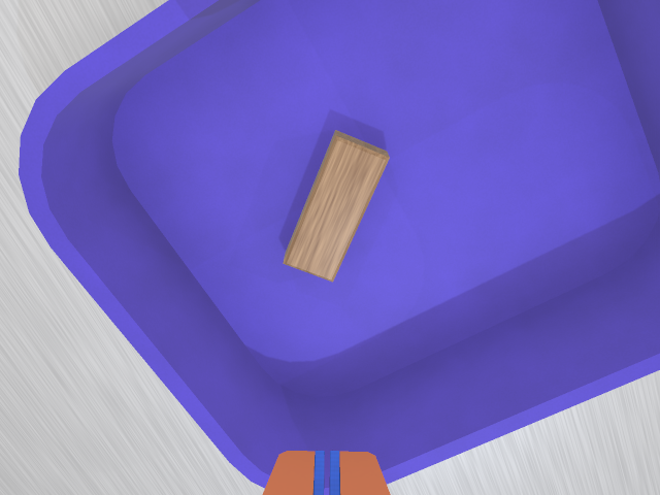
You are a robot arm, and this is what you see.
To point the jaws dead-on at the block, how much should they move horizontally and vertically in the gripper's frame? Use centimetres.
0.2 centimeters right, then 0.7 centimeters up

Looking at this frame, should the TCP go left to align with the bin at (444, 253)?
no

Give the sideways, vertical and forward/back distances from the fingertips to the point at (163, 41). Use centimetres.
5.4 centimeters left, then 7.5 centimeters up, then 10.5 centimeters forward

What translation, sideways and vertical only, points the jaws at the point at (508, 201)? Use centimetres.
8.4 centimeters right, then 0.4 centimeters up

